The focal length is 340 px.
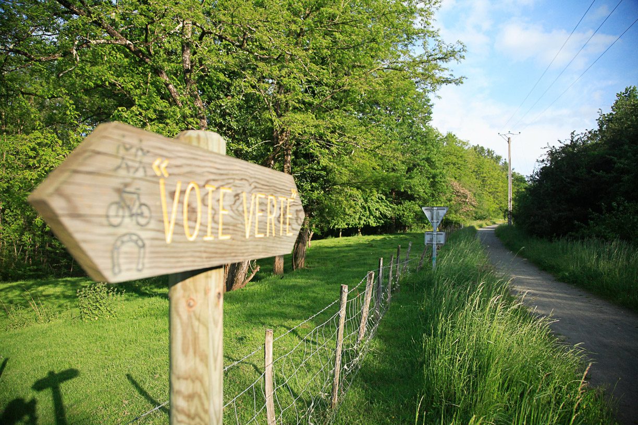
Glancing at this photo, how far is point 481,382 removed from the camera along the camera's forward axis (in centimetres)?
339

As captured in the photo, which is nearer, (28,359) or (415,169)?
(28,359)

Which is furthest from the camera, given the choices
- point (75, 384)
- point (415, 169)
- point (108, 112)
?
point (415, 169)

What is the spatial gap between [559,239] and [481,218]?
160ft

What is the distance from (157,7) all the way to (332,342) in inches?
297

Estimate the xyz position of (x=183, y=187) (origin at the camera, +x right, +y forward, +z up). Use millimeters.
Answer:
(-432, 1073, 80)

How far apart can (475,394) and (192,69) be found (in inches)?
357

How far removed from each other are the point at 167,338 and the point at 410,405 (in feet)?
17.8

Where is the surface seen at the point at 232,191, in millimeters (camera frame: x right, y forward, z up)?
(-332, 1301, 79)

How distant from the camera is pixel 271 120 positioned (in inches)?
399

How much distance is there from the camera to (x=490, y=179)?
74375 mm

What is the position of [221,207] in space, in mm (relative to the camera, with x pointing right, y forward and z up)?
(-355, 1228, 20)

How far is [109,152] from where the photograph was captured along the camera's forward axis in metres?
0.87

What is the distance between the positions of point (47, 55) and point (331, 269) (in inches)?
434

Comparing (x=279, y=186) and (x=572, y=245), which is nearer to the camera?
(x=279, y=186)

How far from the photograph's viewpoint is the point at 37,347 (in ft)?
23.2

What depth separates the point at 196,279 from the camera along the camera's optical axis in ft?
4.14

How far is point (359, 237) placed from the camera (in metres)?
30.4

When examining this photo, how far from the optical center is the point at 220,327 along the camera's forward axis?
1368mm

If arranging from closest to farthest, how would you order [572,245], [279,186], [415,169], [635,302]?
[279,186], [635,302], [572,245], [415,169]

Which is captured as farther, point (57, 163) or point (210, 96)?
point (210, 96)

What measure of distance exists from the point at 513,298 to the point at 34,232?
22.0m

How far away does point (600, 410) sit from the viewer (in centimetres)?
338
